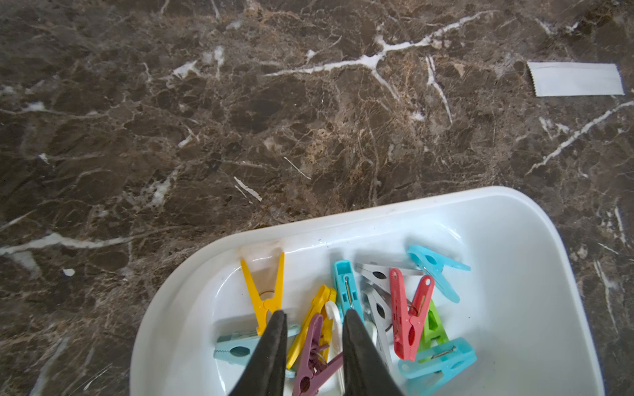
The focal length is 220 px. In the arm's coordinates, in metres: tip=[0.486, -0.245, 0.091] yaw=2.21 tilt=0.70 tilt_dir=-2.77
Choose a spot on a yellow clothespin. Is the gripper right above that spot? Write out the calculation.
Yellow clothespin: at (263, 307)
Spot straight below the gripper: (293, 292)
Offset right in the picture: about -0.021 m
Offset up in the picture: about -0.005 m
Picture right, in the arm's axes = (cos(yaw), sin(yaw)) = (cos(2.21), sin(2.21)) = (-0.597, 0.803)
Picture up, in the arm's axes = (-sin(yaw), cos(yaw)) = (-0.803, -0.597)
Move = offset right * picture right + offset up * picture up = -0.021 * (-0.597, 0.803) + (-0.005) * (-0.803, -0.597) = (0.017, -0.014) m
New position = tip + move = (0.486, -0.245) + (0.017, -0.014) = (0.503, -0.259) m
Length of the move = sqrt(0.017^2 + (-0.014)^2) = 0.022 m
Lined up (within 0.02 m)? 0.022 >= 0.02, so no
